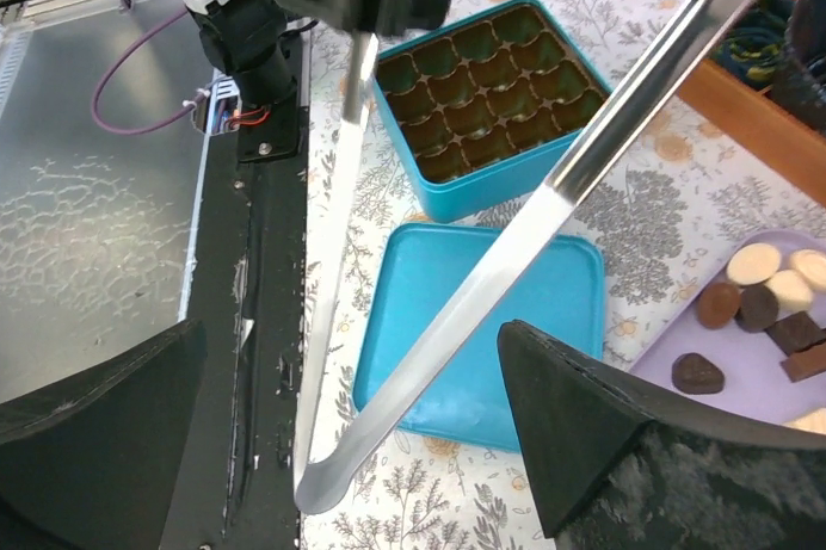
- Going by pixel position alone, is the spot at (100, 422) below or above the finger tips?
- below
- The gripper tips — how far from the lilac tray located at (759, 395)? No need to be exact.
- approx. 36cm
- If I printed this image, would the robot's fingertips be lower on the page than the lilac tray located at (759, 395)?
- no
